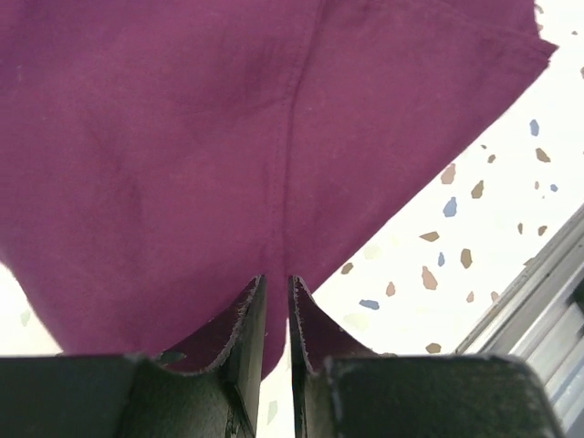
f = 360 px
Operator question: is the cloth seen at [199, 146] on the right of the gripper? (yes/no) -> No
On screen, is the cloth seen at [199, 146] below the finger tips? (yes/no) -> No
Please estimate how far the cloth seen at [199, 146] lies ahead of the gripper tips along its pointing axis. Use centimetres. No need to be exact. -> 7 centimetres
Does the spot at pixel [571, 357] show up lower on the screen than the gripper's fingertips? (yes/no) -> Yes
